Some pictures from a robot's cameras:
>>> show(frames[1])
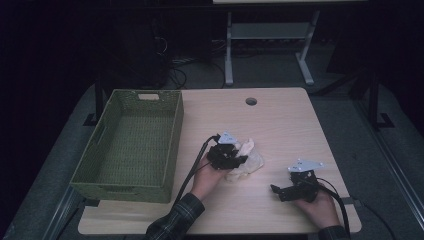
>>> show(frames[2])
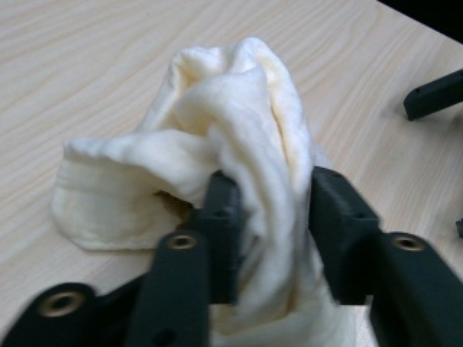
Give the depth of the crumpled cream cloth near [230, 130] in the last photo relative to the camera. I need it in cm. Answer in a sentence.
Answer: The crumpled cream cloth near [230, 130] in the last photo is at a depth of 9.6 cm.
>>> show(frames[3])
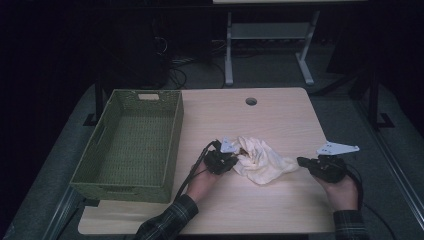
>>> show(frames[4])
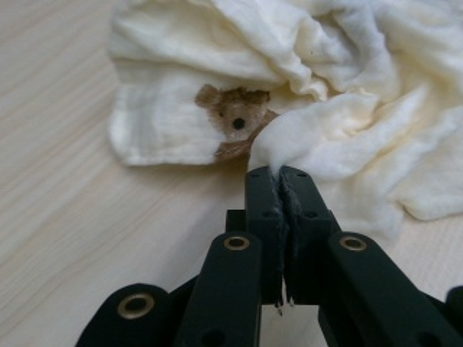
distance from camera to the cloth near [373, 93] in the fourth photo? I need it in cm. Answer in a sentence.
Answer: The camera sees the cloth near [373, 93] in the fourth photo at a depth of 11.5 cm.
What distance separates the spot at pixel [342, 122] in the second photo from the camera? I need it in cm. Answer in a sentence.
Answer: The spot at pixel [342, 122] in the second photo sits 21.2 cm from the camera.
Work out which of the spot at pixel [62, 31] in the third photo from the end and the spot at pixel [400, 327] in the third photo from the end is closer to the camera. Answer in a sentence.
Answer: Comparing the spot at pixel [62, 31] in the third photo from the end and the spot at pixel [400, 327] in the third photo from the end, the smaller distance from the camera belongs to the spot at pixel [400, 327] in the third photo from the end.
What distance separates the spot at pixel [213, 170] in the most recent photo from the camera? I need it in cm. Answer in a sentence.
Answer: The camera sees the spot at pixel [213, 170] in the most recent photo at a depth of 14.2 cm.
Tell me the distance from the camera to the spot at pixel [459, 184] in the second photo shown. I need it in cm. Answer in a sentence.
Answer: The spot at pixel [459, 184] in the second photo shown is at a depth of 19.5 cm.
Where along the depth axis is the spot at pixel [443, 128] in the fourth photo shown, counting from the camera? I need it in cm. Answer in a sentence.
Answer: The spot at pixel [443, 128] in the fourth photo shown lies at roughly 10.2 cm from the camera.
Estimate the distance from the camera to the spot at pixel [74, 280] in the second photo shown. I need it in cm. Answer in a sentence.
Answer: The distance between the lens and the spot at pixel [74, 280] in the second photo shown is 13.6 cm.
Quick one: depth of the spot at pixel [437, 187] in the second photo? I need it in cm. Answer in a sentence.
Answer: The spot at pixel [437, 187] in the second photo sits 19.1 cm from the camera.
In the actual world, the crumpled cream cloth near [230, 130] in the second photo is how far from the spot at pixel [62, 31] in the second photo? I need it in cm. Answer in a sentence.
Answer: As the crow flies, the crumpled cream cloth near [230, 130] in the second photo to the spot at pixel [62, 31] in the second photo is 19.5 cm.
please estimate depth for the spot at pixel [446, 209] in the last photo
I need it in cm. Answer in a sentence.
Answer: The depth of the spot at pixel [446, 209] in the last photo is 12.4 cm.
